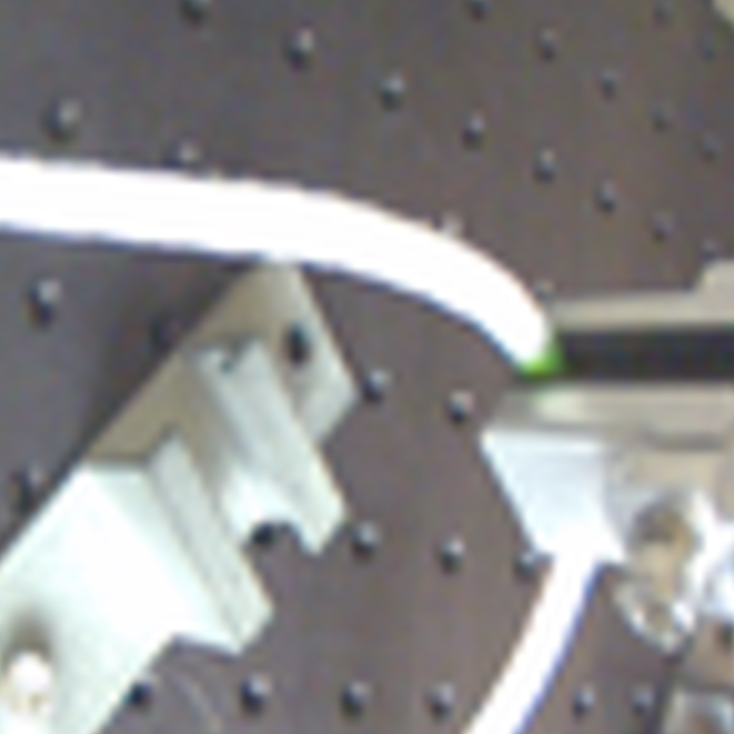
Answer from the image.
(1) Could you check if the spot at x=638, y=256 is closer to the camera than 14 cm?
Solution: no
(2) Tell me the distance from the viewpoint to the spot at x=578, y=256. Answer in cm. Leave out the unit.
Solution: 26.7
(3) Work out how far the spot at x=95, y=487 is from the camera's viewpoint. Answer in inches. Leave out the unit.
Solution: 7.0
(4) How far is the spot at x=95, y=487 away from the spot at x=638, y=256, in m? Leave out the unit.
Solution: 0.165
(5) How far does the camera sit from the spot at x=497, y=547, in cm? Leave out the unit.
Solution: 24.4
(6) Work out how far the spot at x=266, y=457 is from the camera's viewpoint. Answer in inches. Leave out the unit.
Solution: 7.0
